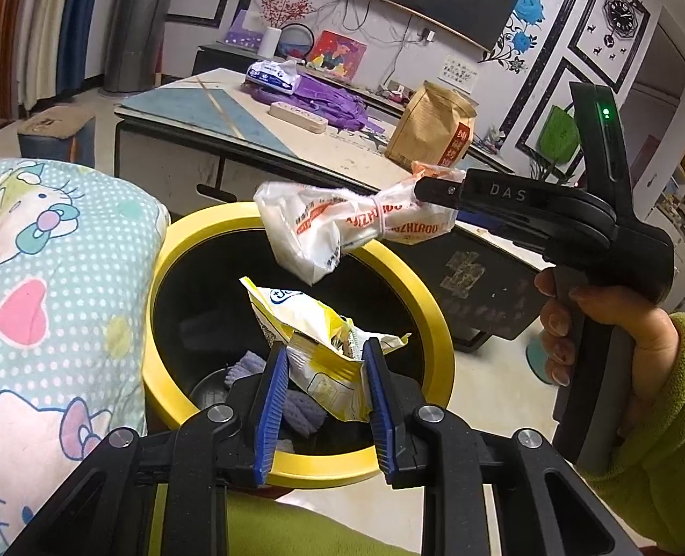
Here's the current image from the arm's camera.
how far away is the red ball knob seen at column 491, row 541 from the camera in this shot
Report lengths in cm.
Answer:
This photo doesn't show any red ball knob.
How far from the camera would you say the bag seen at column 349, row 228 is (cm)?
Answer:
Looking through the camera, the bag seen at column 349, row 228 is about 22.4 centimeters away.
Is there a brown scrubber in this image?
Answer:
no
